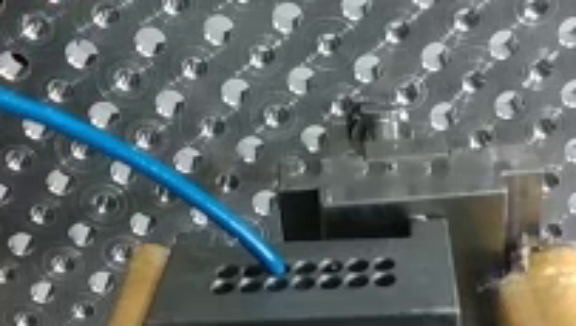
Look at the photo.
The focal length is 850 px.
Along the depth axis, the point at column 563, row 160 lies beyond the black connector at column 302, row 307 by 153 mm.
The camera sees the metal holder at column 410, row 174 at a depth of 126 mm.
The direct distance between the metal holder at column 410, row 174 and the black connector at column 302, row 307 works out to 29 mm.
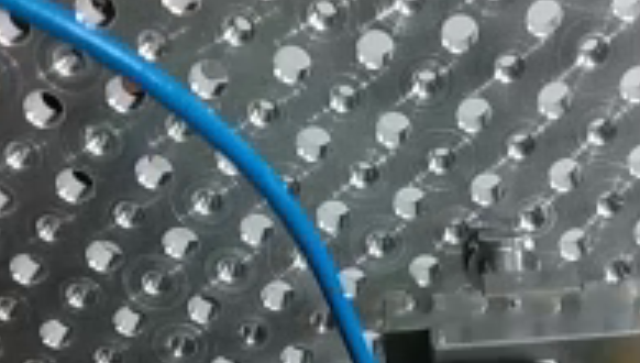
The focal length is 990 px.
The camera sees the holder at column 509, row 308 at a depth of 130 mm.
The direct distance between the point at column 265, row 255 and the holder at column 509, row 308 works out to 136 mm.
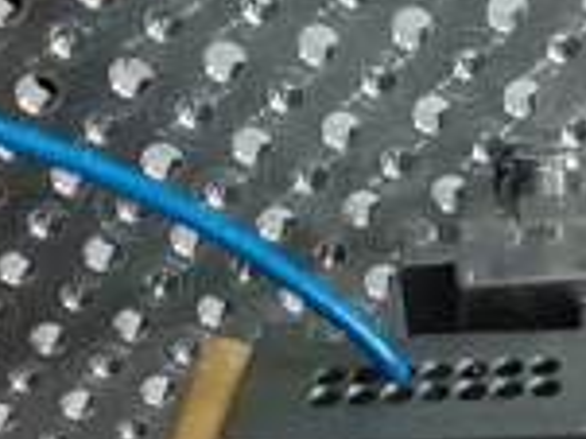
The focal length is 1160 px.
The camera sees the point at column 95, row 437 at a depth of 303 mm.
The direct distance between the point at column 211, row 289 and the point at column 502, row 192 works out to 72 mm.
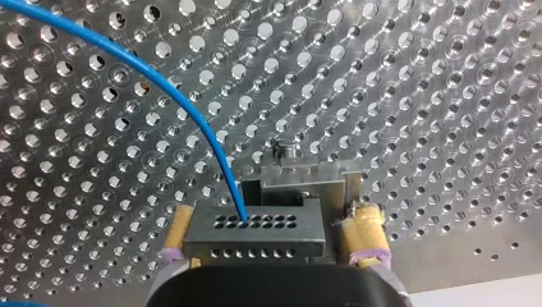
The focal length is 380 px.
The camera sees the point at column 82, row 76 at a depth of 229 mm.
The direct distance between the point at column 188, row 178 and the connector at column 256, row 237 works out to 164 mm.
